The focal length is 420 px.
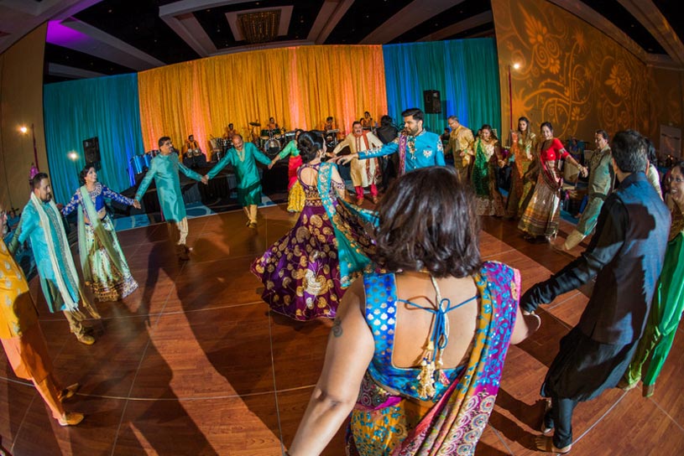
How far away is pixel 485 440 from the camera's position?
89.9 inches

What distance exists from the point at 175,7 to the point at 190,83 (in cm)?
560

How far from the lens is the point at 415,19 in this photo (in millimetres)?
9055

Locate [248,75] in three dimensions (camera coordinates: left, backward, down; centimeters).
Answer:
(276, -1245, -447)

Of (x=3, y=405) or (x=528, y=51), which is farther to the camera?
(x=528, y=51)

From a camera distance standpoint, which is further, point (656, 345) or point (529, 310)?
point (656, 345)

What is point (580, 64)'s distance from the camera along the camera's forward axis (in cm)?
634

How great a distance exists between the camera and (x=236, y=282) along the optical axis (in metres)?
4.55

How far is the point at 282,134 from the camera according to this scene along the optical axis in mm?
12016

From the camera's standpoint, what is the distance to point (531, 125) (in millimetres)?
7457

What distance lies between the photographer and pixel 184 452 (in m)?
2.41

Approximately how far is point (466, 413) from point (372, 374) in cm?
25

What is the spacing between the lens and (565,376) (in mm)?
1995

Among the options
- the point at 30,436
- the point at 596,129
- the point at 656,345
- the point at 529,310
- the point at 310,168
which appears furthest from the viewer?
the point at 596,129

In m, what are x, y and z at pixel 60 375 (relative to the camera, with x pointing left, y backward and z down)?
(2.18, -3.29, 1.15)

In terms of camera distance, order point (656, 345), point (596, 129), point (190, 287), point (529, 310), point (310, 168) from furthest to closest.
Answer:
1. point (596, 129)
2. point (190, 287)
3. point (310, 168)
4. point (656, 345)
5. point (529, 310)

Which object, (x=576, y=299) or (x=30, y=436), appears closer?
(x=30, y=436)

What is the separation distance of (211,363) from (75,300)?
1429 millimetres

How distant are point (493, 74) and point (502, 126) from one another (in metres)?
2.30

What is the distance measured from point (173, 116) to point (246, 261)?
8443mm

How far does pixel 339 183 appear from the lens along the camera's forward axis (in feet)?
11.0

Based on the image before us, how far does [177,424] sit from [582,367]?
2305 mm

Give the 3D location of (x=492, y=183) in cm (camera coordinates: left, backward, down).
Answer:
(-217, -612, -64)
